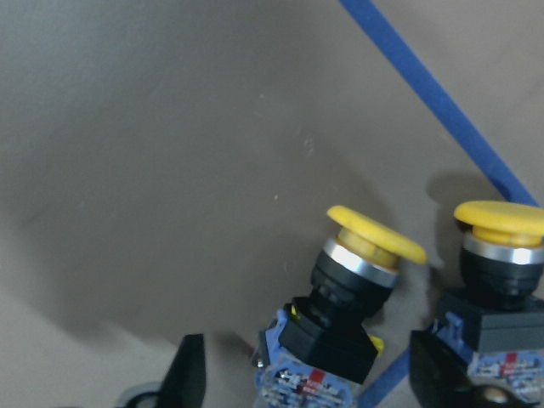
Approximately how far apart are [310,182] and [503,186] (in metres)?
0.086

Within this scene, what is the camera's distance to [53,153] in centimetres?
14.2

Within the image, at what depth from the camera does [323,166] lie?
15.8cm

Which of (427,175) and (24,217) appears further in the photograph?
(427,175)

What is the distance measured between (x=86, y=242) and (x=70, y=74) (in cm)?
6.1

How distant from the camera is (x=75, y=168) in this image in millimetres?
144

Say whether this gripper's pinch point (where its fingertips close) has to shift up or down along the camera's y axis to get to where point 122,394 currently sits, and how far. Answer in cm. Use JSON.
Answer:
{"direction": "down", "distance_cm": 1.8}

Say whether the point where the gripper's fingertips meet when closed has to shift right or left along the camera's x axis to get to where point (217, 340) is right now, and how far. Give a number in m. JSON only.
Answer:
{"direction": "left", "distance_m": 0.036}

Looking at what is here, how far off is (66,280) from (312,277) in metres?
0.092

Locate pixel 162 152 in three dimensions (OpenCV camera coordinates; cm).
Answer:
(-4.2, -2.0, 14.8)

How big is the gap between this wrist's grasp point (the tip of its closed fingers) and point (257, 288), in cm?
3.1

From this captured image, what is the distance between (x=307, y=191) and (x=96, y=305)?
0.305ft

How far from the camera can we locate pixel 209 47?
14.6 cm

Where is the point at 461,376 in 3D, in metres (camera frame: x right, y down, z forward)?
(0.055, 0.050, 0.115)

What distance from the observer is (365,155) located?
16.0 cm

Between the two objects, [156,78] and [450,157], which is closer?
[156,78]

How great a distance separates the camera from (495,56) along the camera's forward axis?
16.4 cm

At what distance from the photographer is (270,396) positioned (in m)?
0.138

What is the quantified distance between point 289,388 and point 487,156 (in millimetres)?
125

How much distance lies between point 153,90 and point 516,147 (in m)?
0.152

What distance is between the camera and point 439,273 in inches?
6.78

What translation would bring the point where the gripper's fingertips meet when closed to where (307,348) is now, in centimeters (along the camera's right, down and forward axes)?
(-0.1, -0.8, -2.5)

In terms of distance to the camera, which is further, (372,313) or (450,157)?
(450,157)

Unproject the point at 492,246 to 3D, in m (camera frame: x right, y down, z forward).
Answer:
(0.080, 0.015, 0.145)

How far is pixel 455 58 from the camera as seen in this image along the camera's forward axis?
161 mm
